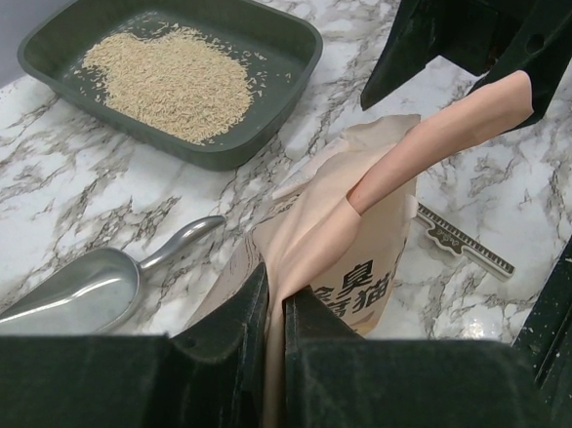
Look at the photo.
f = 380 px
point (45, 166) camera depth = 47.9 cm
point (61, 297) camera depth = 38.4 cm
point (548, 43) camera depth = 19.4 cm
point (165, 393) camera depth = 4.0 cm
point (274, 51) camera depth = 55.9 cm
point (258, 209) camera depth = 44.1 cm
